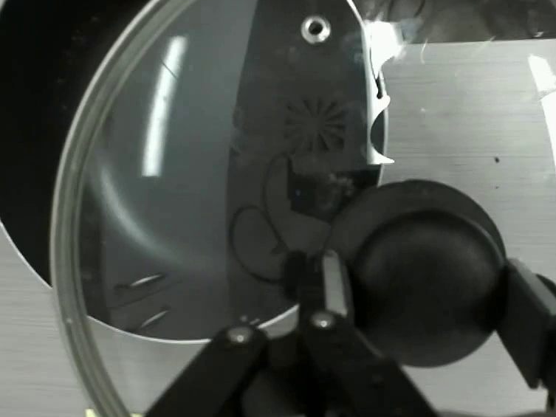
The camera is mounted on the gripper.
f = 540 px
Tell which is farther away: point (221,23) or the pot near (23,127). The pot near (23,127).
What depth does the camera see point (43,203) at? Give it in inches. 15.2 in.
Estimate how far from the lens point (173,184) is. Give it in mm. 223 mm.
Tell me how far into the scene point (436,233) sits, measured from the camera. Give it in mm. 157 mm.
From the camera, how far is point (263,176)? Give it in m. 0.217 m.
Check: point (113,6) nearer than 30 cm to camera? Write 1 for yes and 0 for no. 0
